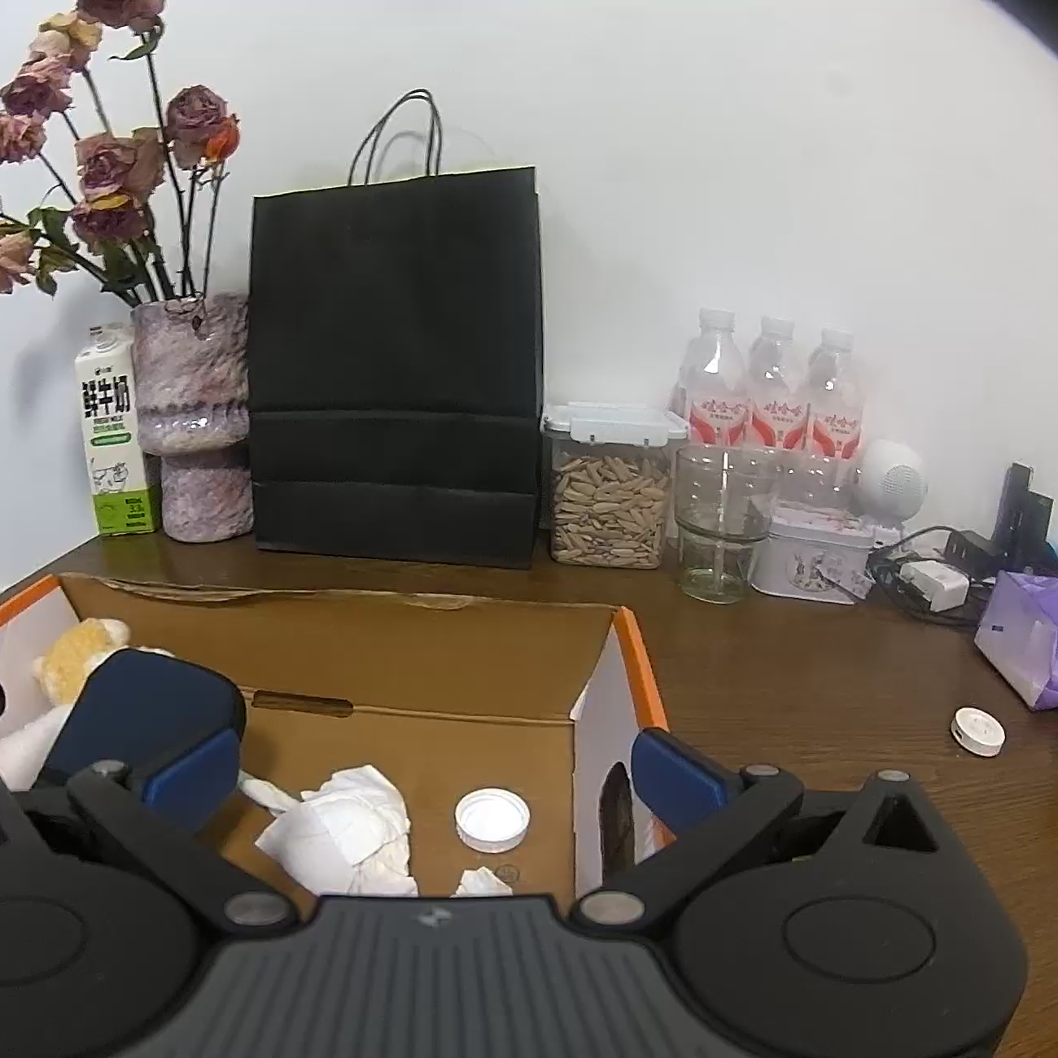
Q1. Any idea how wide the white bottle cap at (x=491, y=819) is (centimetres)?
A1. 3.1

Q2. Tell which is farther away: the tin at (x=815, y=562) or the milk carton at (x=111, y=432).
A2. milk carton

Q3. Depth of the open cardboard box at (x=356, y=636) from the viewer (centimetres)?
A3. 30.5

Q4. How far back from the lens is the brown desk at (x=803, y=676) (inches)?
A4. 13.4

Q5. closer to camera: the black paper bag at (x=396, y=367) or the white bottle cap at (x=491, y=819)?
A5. white bottle cap

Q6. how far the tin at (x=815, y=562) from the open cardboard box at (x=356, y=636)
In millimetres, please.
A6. 377

